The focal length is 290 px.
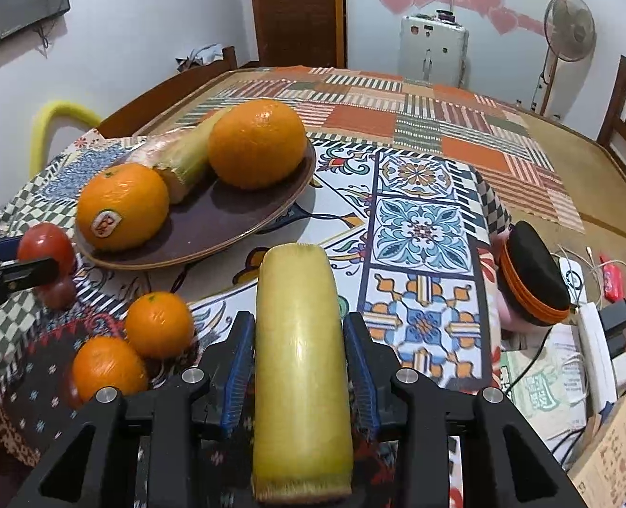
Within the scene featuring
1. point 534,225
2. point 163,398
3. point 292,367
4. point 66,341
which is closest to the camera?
point 163,398

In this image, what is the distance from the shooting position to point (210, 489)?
8.7 cm

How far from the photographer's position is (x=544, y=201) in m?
0.502

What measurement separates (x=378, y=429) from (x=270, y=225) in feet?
0.484

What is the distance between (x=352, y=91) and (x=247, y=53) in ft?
6.991

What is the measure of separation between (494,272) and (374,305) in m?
0.085

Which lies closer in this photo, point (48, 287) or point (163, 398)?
point (163, 398)

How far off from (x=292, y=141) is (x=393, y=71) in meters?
2.000

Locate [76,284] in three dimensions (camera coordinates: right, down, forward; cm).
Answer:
(-16.7, 2.2, 15.7)

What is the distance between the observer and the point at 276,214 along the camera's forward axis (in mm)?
157

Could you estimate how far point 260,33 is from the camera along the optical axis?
2145mm

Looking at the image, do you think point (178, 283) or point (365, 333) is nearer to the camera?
point (365, 333)

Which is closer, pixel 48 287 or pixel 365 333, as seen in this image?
pixel 365 333

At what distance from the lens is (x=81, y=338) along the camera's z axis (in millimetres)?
130

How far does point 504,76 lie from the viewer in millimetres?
1376

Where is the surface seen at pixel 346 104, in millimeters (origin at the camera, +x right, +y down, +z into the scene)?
(106, -446, 791)

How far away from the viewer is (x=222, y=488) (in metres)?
0.088

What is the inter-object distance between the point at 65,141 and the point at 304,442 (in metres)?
1.543

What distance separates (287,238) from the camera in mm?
183

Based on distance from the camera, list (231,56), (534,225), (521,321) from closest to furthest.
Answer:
(521,321), (534,225), (231,56)

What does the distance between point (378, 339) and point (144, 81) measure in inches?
73.94

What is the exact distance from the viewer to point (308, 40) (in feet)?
6.939

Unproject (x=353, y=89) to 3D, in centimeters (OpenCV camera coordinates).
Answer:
(14.6, -56.6, 88.9)
